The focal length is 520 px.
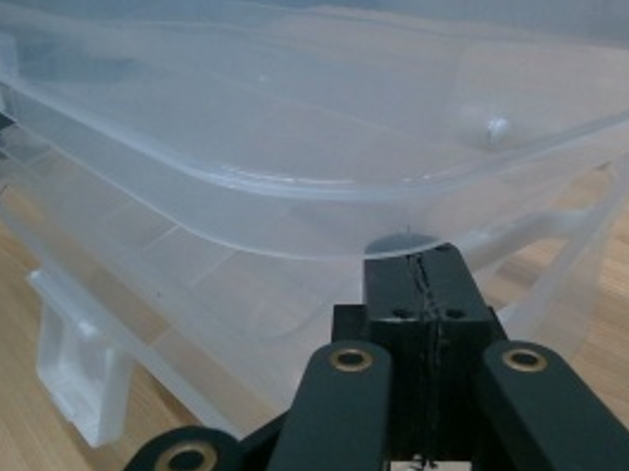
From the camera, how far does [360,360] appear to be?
2.95 inches

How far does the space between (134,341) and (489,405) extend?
170 millimetres

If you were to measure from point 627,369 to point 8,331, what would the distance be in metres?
0.387

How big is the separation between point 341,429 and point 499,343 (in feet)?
0.097

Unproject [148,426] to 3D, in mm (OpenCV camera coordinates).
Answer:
(-88, 103, 283)

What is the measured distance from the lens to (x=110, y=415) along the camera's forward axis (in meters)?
0.221

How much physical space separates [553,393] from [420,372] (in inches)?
0.94

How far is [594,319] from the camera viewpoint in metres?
0.254

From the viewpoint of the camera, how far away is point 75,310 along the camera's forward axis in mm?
222

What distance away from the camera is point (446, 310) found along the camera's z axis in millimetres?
83

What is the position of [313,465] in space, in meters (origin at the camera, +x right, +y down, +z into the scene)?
(0.000, 0.024, 0.054)

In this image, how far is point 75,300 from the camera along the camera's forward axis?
0.225 m

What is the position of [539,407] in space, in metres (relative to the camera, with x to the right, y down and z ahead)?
(0.027, 0.021, 0.059)

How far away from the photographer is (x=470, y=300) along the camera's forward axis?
0.085 meters

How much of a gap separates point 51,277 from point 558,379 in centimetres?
22.8

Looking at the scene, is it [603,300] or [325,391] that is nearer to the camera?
[325,391]

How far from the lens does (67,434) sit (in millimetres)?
295

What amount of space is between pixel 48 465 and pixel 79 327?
0.119m

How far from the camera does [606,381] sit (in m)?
0.229
